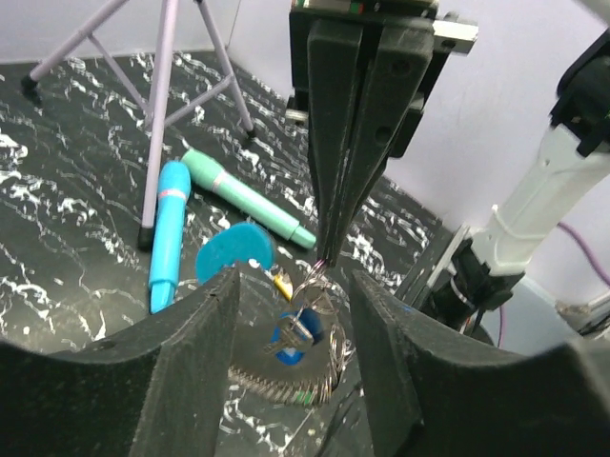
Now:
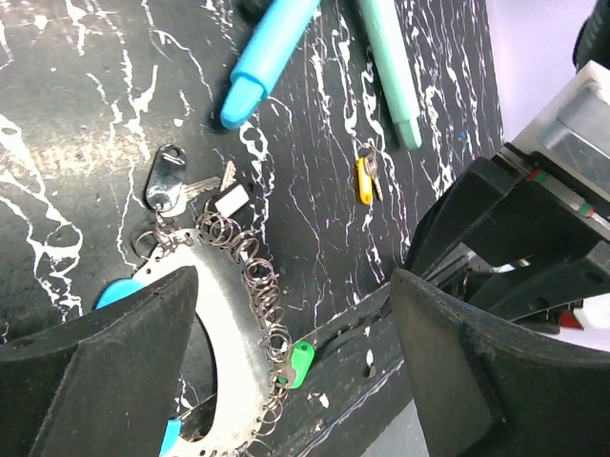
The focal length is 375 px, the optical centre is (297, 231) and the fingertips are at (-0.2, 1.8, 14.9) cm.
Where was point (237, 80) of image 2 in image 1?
[152, 287]
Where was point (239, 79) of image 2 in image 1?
[153, 286]
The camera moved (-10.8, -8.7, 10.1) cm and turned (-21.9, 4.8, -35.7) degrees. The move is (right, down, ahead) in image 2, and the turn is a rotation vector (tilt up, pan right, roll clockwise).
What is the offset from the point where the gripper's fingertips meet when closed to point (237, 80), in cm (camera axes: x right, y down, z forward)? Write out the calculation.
Match in image 1: (152, 287)
Lens distortion: small
Without the rotation = (152, 287) rotated by (21.9, -4.8, 35.7) degrees = (146, 33)
Disparity in x = 146 − 237 = -91 px
Pixels from centre = 146 − 297 = -151 px
Depth = (focal length × move right − pixels from centre × move ahead) ÷ disparity = (375 × (-10.8) − (-151) × 10.1) ÷ (-91) = (-4050 − (-1525.1)) ÷ (-91) = -2524.9 ÷ (-91) = 27.7 cm
Right of the camera ≈ -4.5 cm
Down from the camera ≈ -11.3 cm
From the fingertips = (right, down, depth) − fingertips = (-4.5, -11.3, 27.7) − (-0.2, 1.8, 14.9) = (-4.3, -13.1, 12.8) cm
Between the fingers? no
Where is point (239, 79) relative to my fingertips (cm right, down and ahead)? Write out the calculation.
Match in image 1: (153, 286)
Lens distortion: small
Without the rotation = (153, 286) rotated by (21.9, -4.8, 35.7) degrees = (147, 33)
Disparity in x = 147 − 239 = -92 px
Pixels from centre = 147 − 297 = -150 px
Depth = (focal length × move right − pixels from centre × move ahead) ÷ disparity = (375 × (-10.8) − (-150) × 10.1) ÷ (-92) = (-4050 − (-1515)) ÷ (-92) = -2535 ÷ (-92) = 27.6 cm
Right of the camera ≈ -4.3 cm
Down from the camera ≈ -11.3 cm
From the fingertips = (right, down, depth) − fingertips = (-4.3, -11.3, 27.6) − (-0.2, 1.8, 14.9) = (-4.1, -13.1, 12.7) cm
Between the fingers? no
